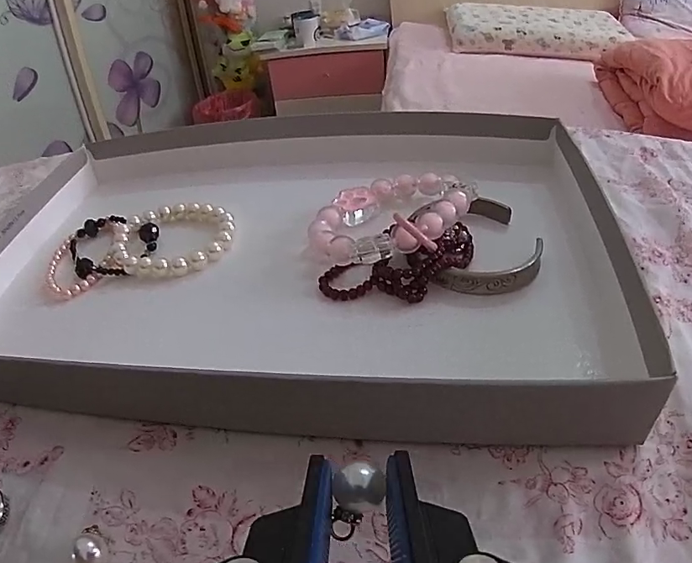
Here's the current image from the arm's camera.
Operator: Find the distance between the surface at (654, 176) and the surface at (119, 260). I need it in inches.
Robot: 12.7 in
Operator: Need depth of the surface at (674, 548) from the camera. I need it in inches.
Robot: 4.7 in
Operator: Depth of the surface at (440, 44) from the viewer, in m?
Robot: 1.646 m
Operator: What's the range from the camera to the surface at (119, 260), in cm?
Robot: 25.3 cm
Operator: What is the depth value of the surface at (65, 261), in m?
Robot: 0.273 m
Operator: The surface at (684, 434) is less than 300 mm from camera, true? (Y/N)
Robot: Y
